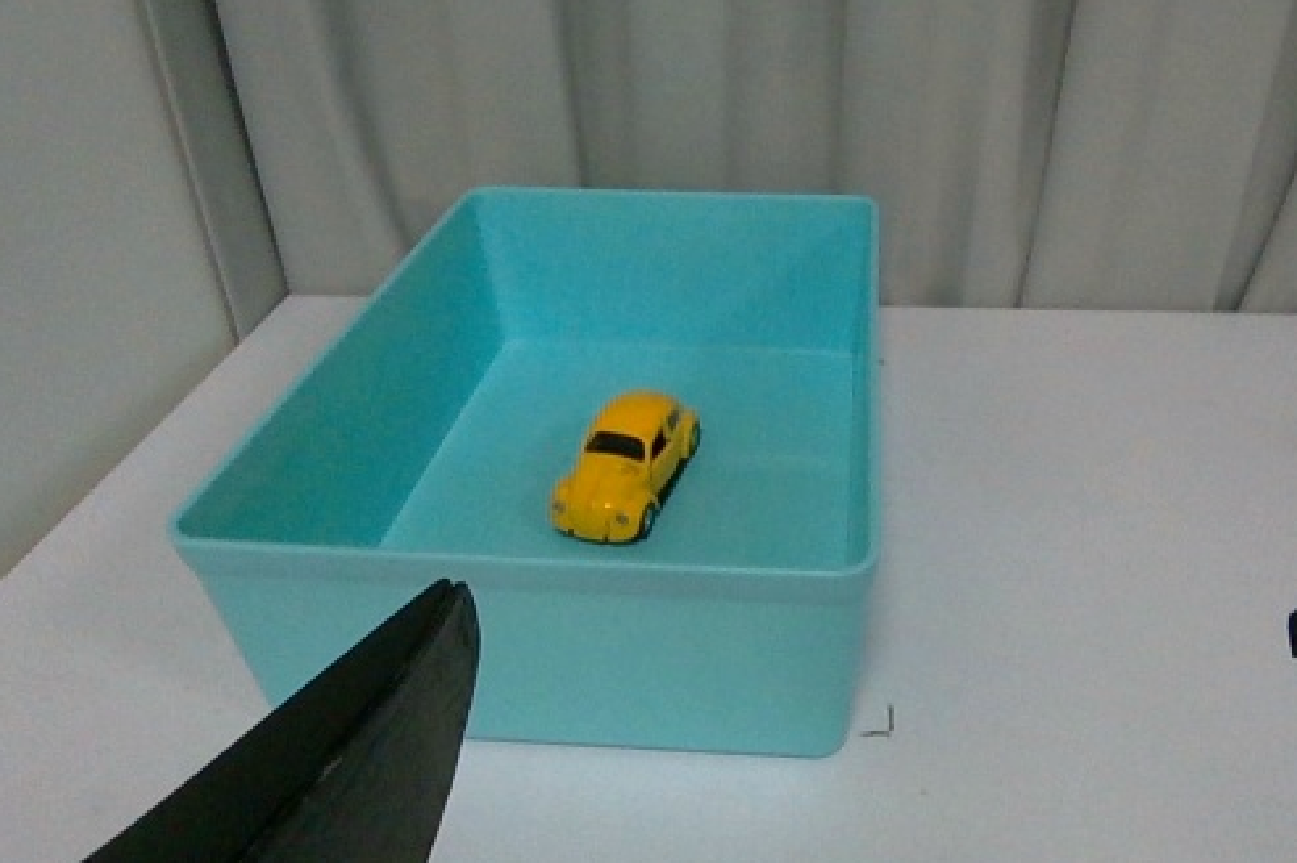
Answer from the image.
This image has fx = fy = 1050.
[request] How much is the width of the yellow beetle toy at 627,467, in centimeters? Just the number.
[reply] 4.2
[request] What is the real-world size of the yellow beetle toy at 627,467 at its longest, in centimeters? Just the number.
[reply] 8.0
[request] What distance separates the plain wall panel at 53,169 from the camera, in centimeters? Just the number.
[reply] 50.4
